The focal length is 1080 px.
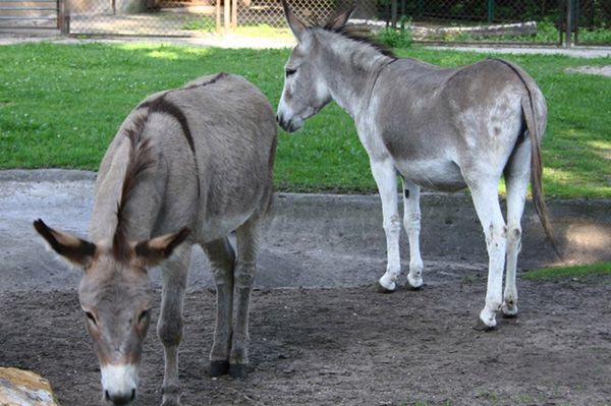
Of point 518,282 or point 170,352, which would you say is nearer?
point 170,352

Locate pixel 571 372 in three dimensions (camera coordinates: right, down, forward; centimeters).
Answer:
(154, 99, 625)

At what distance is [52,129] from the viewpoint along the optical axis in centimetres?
1234

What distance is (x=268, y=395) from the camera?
6012mm

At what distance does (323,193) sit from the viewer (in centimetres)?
990

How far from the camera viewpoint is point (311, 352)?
6.79 m

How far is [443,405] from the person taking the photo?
576cm

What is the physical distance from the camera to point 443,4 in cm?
2666

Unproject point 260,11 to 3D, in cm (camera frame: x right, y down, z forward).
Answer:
(-110, -465, 2620)

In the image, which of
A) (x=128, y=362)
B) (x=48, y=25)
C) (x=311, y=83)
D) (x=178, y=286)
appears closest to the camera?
(x=128, y=362)

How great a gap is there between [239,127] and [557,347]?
7.89 feet

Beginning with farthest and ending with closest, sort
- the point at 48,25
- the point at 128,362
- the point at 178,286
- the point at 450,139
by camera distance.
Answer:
the point at 48,25
the point at 450,139
the point at 178,286
the point at 128,362

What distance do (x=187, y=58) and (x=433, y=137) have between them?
1125cm

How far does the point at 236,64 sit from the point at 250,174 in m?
11.0

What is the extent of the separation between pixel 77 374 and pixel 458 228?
4201mm

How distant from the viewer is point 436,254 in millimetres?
9297

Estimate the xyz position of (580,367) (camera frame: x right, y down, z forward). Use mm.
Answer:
(1617, 968, 6332)

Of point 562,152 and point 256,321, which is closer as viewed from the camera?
point 256,321

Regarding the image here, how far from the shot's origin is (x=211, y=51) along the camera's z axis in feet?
62.5

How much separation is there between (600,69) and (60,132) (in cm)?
908

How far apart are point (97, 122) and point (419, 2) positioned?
15286 mm

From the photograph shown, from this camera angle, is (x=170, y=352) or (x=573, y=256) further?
(x=573, y=256)

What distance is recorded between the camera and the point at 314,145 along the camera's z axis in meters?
11.8
